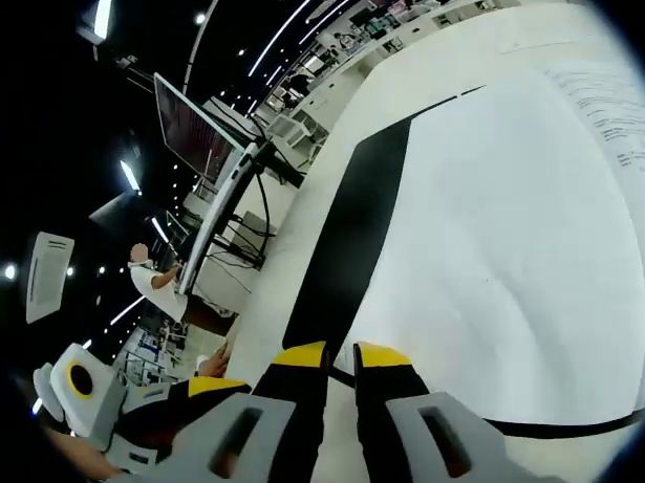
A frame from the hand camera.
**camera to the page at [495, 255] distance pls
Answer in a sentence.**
It's 3.7 in away.

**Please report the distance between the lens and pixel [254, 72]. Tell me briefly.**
Somewhere near 160.7 in.

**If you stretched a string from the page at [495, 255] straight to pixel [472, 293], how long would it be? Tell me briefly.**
Approximately 1.0 in.

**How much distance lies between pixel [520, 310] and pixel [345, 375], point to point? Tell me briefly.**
Around 4.8 in, point to point.

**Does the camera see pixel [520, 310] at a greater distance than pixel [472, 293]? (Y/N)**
N

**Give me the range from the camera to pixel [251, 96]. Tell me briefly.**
Depth: 173.8 in.

